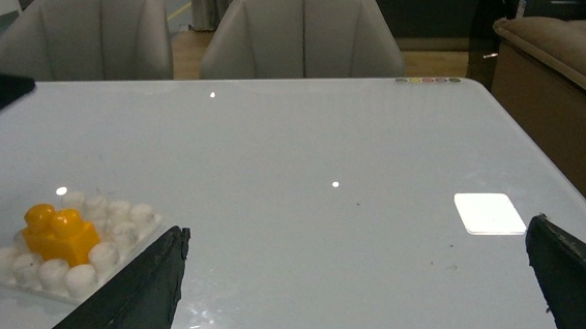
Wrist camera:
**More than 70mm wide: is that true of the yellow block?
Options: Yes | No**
No

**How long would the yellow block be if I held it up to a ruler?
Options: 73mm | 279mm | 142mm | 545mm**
73mm

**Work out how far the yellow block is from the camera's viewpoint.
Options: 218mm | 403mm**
403mm

